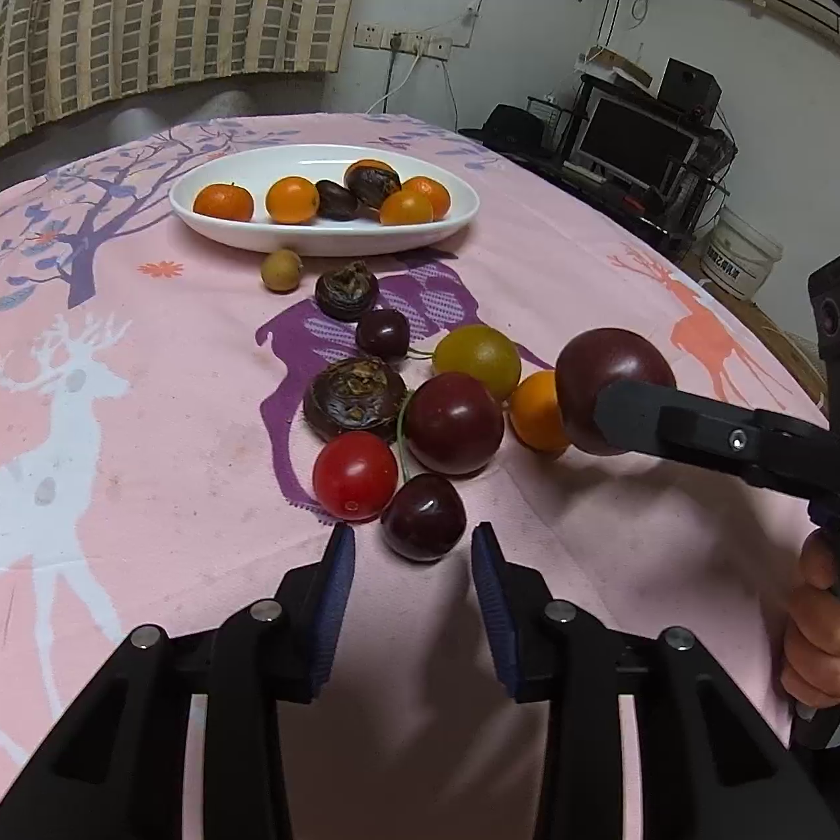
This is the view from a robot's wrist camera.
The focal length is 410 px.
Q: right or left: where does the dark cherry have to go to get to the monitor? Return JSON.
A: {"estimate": "right"}
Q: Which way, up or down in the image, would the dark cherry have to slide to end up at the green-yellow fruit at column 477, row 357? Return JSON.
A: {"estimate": "up"}
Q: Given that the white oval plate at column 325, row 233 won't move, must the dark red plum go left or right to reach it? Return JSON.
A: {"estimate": "left"}
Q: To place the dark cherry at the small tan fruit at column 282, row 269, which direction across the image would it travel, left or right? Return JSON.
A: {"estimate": "left"}
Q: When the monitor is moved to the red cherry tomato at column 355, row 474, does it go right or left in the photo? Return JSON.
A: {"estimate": "left"}
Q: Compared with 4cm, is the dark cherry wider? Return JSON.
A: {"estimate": false}
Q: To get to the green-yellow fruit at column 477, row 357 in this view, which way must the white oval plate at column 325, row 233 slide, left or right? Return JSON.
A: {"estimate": "right"}
